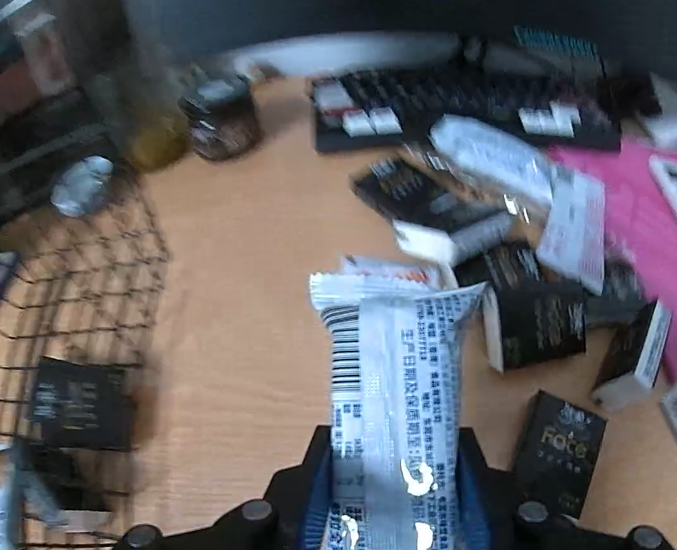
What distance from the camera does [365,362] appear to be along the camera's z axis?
10.6 centimetres

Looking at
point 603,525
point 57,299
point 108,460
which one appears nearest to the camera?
point 603,525

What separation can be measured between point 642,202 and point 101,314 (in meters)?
0.487

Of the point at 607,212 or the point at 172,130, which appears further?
the point at 172,130

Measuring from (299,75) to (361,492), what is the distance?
46.9cm

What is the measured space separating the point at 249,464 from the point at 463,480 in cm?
14.8

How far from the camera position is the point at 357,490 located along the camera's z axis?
0.302 ft

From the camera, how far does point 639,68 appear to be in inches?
8.67

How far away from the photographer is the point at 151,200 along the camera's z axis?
0.330m

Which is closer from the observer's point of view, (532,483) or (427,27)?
(532,483)

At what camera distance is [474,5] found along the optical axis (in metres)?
0.208

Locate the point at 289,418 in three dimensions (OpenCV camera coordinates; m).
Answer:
(-0.030, 0.081, 0.211)

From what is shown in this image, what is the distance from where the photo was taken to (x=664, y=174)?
0.288 metres

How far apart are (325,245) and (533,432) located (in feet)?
0.605

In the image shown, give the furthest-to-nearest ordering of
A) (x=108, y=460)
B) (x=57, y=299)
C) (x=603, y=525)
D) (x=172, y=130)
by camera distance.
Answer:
(x=172, y=130) > (x=57, y=299) > (x=108, y=460) > (x=603, y=525)

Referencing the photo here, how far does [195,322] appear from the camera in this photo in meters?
0.253

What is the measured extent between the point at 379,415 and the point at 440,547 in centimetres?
4.2

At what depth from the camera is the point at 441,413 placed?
94mm

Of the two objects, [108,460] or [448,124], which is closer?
[108,460]

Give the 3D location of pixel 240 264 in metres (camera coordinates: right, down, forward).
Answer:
(-0.071, -0.009, 0.277)

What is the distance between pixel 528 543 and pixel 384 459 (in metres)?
0.043

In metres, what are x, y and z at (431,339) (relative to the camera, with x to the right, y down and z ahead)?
(0.025, 0.018, 0.103)

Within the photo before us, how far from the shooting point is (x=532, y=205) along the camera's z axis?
27.8cm
